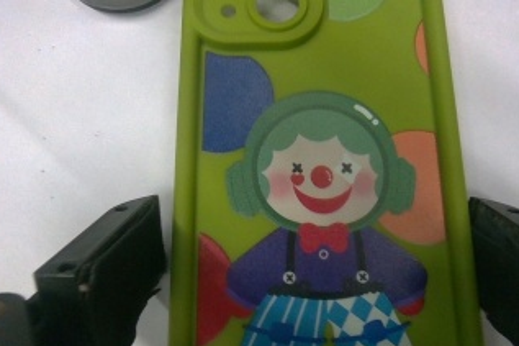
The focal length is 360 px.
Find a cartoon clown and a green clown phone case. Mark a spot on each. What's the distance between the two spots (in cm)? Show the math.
Cartoon clown: pixel (328, 274), depth ≈ 8.8 cm
Green clown phone case: pixel (324, 302), depth ≈ 8.7 cm
Difference across the image ≈ 0.7 cm
Depth difference = 8.8 - 8.7 = 0.1 cm
Distance = √(difference across the image² + depth difference²) = √(0.7² + 0.1²) = 0.7 cm
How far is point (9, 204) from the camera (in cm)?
10.3
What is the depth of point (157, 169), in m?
0.10
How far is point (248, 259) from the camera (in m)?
0.09
